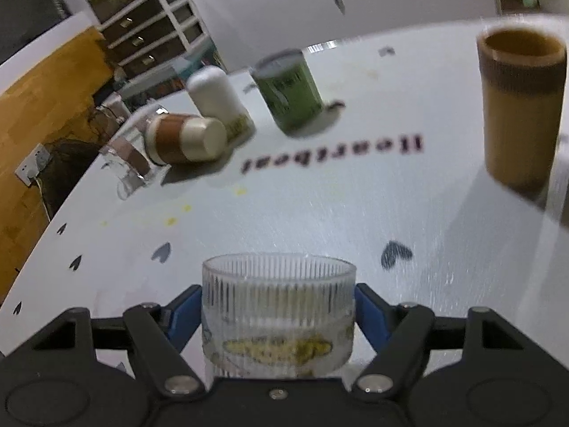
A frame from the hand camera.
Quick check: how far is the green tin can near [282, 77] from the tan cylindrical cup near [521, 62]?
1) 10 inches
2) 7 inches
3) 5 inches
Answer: 1)
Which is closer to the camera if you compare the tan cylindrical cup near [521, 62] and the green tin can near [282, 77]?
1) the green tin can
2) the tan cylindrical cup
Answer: 2)
